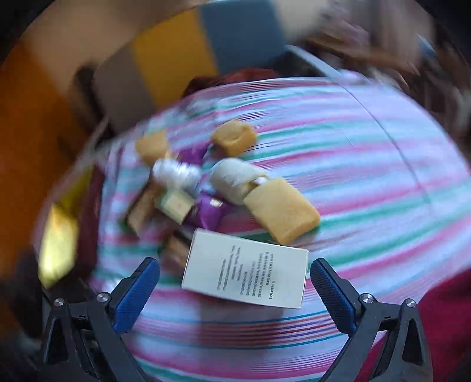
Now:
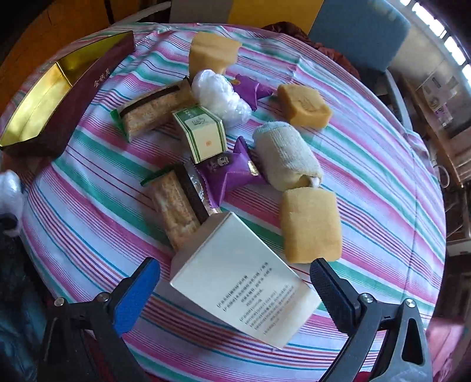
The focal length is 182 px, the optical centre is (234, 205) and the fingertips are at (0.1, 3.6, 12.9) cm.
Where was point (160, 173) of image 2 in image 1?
[166, 241]
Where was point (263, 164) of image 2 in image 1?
[222, 195]
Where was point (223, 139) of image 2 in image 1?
[189, 198]
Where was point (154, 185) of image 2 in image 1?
[167, 251]
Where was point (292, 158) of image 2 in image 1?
[233, 178]
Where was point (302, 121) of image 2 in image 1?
[238, 148]
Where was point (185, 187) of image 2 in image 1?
[185, 240]
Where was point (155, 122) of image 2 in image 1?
[148, 214]
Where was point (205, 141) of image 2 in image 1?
[177, 205]
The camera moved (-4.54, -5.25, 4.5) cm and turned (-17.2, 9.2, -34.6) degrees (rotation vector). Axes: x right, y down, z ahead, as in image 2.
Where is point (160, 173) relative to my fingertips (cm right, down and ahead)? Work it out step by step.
Match in image 1: (166, 241)
Lens distortion: small
Without the rotation = (166, 241) rotated by (17.2, -9.2, 34.6) degrees = (137, 131)
Disparity in y = 131 - 173 = -42 px
Pixels from centre = 131 - 205 = -74 px
Depth = (focal length × move down - pixels from centre × move ahead) / disparity = (182 × (-5.25) - (-74) × 4.5) / (-42) = (-955.5 - (-333)) / (-42) = -622.5 / (-42) = 14.8 cm
Right of the camera ≈ -6.5 cm
Down from the camera ≈ -2.8 cm
Offset = (right, down, depth) - fingertips = (-6.5, -2.8, 14.8) - (0.1, 3.6, 12.9) = (-6.6, -6.4, 1.9) cm
Between the fingers? no
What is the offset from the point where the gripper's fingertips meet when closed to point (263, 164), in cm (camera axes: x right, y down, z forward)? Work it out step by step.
Match in image 1: (222, 195)
Lens distortion: small
Without the rotation = (222, 195) rotated by (17.2, -9.2, 34.6) degrees = (218, 125)
Disparity in x = 218 - 263 = -45 px
Pixels from centre = 218 - 234 = -16 px
Depth = (focal length × move right - pixels from centre × move ahead) / disparity = (182 × (-4.54) - (-16) × 4.5) / (-45) = (-826.28 - (-72)) / (-45) = -754.28 / (-45) = 16.8 cm
Right of the camera = (x - centre x) × depth / focal length = (263 - 234) × 16.8 / 182 = 2.7 cm
Down from the camera = (y - centre y) × depth / focal length = (164 - 205) × 16.8 / 182 = -3.8 cm
Offset = (right, down, depth) - fingertips = (2.7, -3.8, 16.8) - (0.1, 3.6, 12.9) = (2.6, -7.4, 3.9) cm
Between the fingers? no
